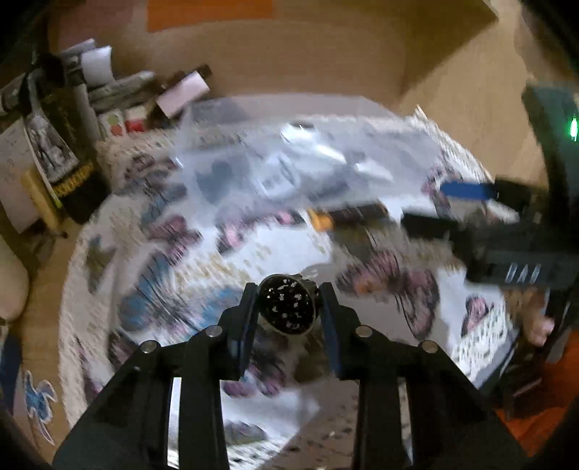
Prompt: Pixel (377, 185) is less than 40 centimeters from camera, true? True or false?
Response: true

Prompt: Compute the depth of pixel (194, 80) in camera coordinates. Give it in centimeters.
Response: 23.1 centimeters

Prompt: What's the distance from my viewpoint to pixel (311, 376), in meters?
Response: 0.112 meters

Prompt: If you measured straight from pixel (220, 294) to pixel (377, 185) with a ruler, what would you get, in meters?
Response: 0.178 meters

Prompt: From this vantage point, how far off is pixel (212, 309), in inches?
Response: 5.4 inches

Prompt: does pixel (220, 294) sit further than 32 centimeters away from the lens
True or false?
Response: false

